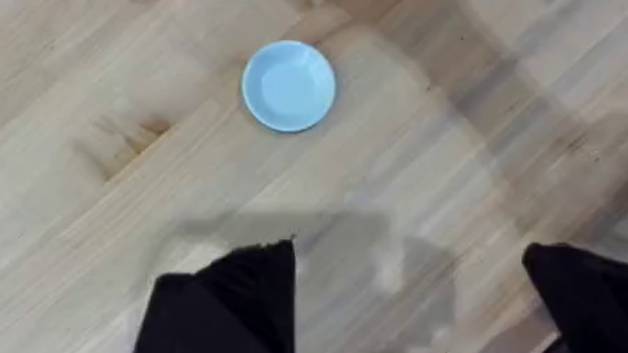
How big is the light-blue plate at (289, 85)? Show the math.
True size ≈ 7.9 cm
Edges: (256, 53), (321, 119)
Size in the image = √((321 − 256)² + (119 − 53)²) = 93 px
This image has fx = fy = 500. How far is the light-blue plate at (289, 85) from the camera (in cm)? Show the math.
Depth = focal length × true size / size in the image = 500 × 7.9 / 93 = 42.5 cm
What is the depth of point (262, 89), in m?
0.43
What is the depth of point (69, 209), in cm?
41.9
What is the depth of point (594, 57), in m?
0.46
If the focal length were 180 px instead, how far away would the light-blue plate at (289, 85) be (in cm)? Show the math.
Depth = focal length × true size / size in the image = 180 × 7.9 / 93 = 15.3 cm
